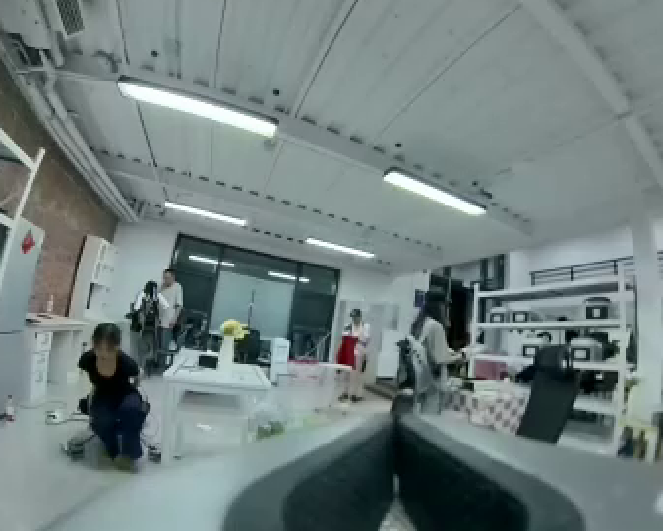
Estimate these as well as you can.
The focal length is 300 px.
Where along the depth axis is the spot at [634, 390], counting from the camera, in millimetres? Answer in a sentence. The spot at [634, 390] lies at roughly 1274 mm from the camera.
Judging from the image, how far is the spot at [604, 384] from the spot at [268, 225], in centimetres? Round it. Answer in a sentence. A straight line from the spot at [604, 384] to the spot at [268, 225] would be 538 cm long.
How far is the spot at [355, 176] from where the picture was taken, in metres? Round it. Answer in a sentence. The z-distance from the camera to the spot at [355, 176] is 3.31 m.
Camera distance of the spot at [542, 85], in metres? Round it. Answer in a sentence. The range from the camera to the spot at [542, 85] is 1.53 m.
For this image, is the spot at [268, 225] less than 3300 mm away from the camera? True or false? False.
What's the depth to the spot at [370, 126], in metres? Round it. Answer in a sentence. Looking through the camera, the spot at [370, 126] is about 2.44 m away.
